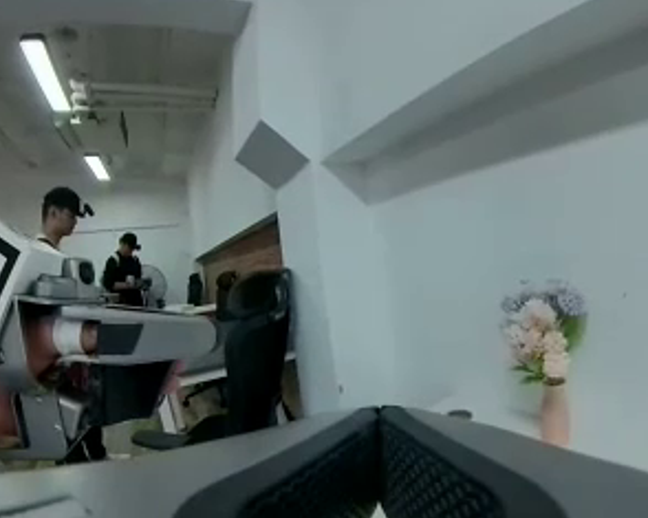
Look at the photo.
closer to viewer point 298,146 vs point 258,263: point 298,146
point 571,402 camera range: 52.5 cm
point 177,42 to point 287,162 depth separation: 156.7 cm
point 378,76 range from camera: 73.7 cm
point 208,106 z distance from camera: 326.3 cm
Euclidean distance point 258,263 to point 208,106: 180.8 cm
